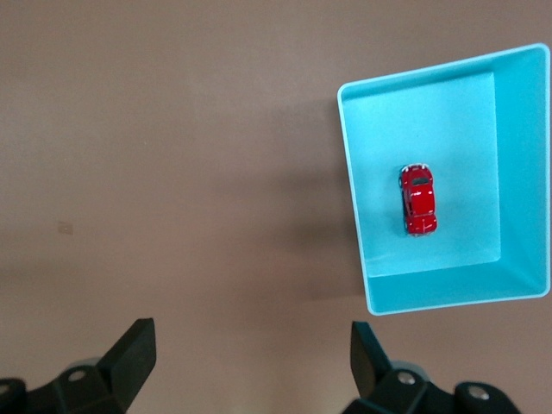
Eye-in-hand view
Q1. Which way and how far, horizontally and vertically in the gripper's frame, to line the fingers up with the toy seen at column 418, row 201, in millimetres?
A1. 222 mm right and 31 mm up

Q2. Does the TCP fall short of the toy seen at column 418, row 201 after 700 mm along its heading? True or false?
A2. false

